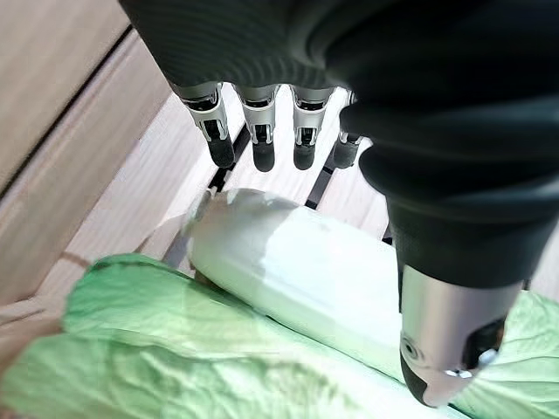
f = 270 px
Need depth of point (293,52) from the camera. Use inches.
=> 2.7 inches
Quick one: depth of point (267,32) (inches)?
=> 2.5 inches
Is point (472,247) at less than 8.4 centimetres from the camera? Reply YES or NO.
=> YES
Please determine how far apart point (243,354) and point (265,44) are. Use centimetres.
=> 15.3 centimetres
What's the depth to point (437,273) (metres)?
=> 0.070 metres
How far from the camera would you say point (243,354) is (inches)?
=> 6.3 inches
